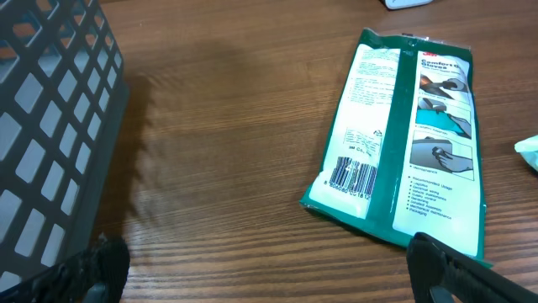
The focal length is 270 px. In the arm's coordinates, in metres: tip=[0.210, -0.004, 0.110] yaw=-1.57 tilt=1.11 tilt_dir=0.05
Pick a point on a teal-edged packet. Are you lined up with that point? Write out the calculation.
Teal-edged packet: pixel (397, 185)
Going straight down, the gripper lands: below the picture
Offset right in the picture ≈ 0.097 m
Offset up in the picture ≈ 0.085 m
Picture right, in the arm's axes = (cos(yaw), sin(yaw)) = (cos(-1.57), sin(-1.57)) = (0.001, -1.000)
Picture up, in the arm's axes = (-sin(yaw), cos(yaw)) = (1.000, 0.001)
Move = offset right * picture right + offset up * picture up = 0.097 * (0.001, -1.000) + 0.085 * (1.000, 0.001) = (0.085, -0.097) m
Goal = tip + move = (0.210, -0.004) + (0.085, -0.097) = (0.295, -0.101) m
Length of the move = sqrt(0.085^2 + (-0.097)^2) = 0.129 m
Lined up (within 0.02 m)? 0.129 >= 0.02, so no
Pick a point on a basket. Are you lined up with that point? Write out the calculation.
Basket: pixel (64, 92)
Going straight down, the gripper lands: below the picture
Offset right in the picture ≈ -0.162 m
Offset up in the picture ≈ 0.129 m
Picture right, in the arm's axes = (cos(yaw), sin(yaw)) = (cos(-1.57), sin(-1.57)) = (0.001, -1.000)
Picture up, in the arm's axes = (-sin(yaw), cos(yaw)) = (1.000, 0.001)
Move = offset right * picture right + offset up * picture up = -0.162 * (0.001, -1.000) + 0.129 * (1.000, 0.001) = (0.129, 0.162) m
Goal = tip + move = (0.210, -0.004) + (0.129, 0.162) = (0.339, 0.158) m
Length of the move = sqrt(0.129^2 + 0.162^2) = 0.207 m
Lined up (within 0.02 m)? 0.207 >= 0.02, so no
